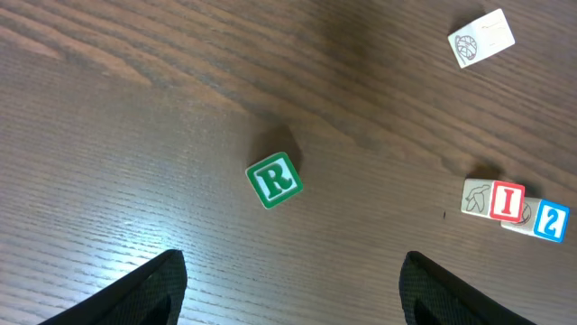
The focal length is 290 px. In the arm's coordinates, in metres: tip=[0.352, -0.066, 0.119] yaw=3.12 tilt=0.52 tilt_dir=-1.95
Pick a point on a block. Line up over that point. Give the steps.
Block: at (273, 176)
Spot straight below the gripper: (255, 212)
Gap right in the image ~ 0.008 m
Gap up in the image ~ 0.028 m
Image right, in the arm's axes = (cos(yaw), sin(yaw)) = (cos(3.12), sin(3.12)) = (-1.000, 0.022)
Image up, in the arm's axes = (-sin(yaw), cos(yaw)) = (-0.022, -1.000)
Move = gap right * image right + gap up * image up = 0.008 * (-1.000, 0.022) + 0.028 * (-0.022, -1.000) = (-0.009, -0.028) m
Goal = tip + move = (0.352, -0.066) + (-0.009, -0.028) = (0.343, -0.094) m
Length of the move = sqrt((-0.009)**2 + (-0.028)**2) = 0.029 m
Already lined up (within 0.02 m)? 0.029 >= 0.02, so no
